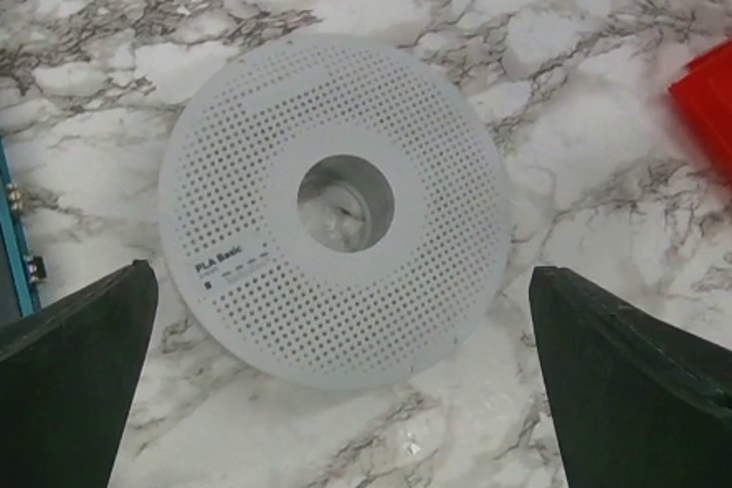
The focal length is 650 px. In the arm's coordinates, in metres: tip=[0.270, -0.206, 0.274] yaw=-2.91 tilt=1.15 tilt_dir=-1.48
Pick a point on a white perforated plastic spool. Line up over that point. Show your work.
White perforated plastic spool: at (321, 318)
Going straight down, the gripper lands at: (249, 332)
Gap right in the image ~ 0.037 m
Gap up in the image ~ 0.008 m
Image right, in the arm's axes = (cos(yaw), sin(yaw)) = (cos(-2.91), sin(-2.91)) = (-0.973, -0.230)
Image up, in the arm's axes = (-sin(yaw), cos(yaw)) = (0.230, -0.973)
Move = gap right * image right + gap up * image up = 0.037 * (-0.973, -0.230) + 0.008 * (0.230, -0.973) = (-0.034, -0.016) m
Goal = tip + move = (0.270, -0.206) + (-0.034, -0.016) = (0.236, -0.222) m
Distance to move = sqrt((-0.034)**2 + (-0.016)**2) = 0.038 m
Already lined up (within 0.02 m)? 0.038 >= 0.02, so no
